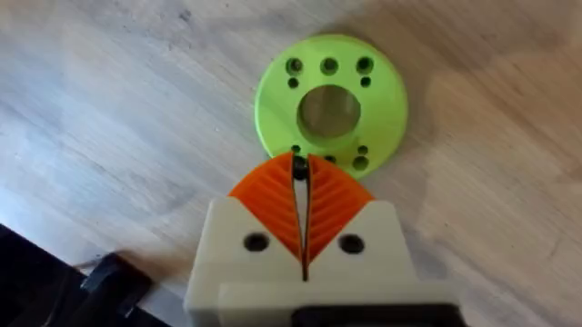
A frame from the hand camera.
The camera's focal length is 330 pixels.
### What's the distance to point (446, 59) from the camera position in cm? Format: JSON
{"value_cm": 19.9}

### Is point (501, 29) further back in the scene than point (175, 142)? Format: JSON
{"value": false}

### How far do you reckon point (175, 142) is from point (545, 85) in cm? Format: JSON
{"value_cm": 24.0}

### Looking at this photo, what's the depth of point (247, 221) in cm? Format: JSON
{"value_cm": 15.2}

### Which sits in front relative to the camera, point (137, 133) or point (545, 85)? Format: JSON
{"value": "point (545, 85)"}

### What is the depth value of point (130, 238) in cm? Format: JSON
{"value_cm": 27.6}

